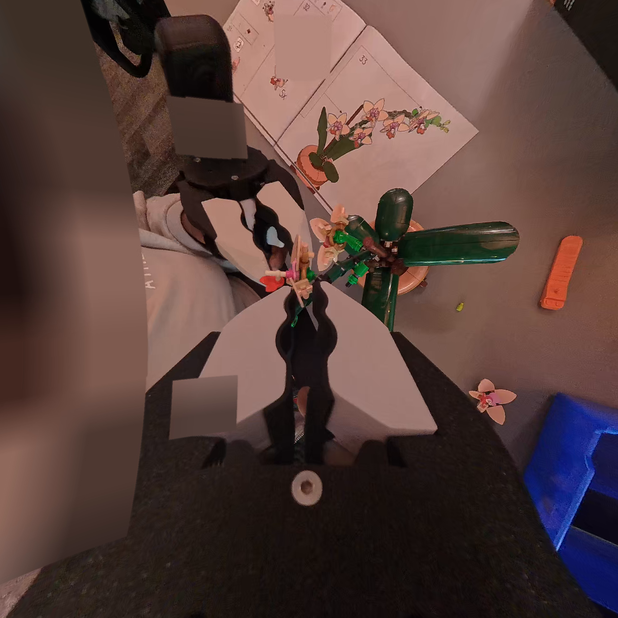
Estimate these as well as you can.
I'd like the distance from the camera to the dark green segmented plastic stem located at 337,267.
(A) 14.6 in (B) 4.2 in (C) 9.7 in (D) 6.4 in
D

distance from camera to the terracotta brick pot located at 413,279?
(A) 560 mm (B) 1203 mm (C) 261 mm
C

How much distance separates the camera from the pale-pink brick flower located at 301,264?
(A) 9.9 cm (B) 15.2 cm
B

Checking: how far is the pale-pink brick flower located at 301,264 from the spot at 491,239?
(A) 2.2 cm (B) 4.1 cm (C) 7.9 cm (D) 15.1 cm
D

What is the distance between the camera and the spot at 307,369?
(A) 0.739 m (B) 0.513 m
B

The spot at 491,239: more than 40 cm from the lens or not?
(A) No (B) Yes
A

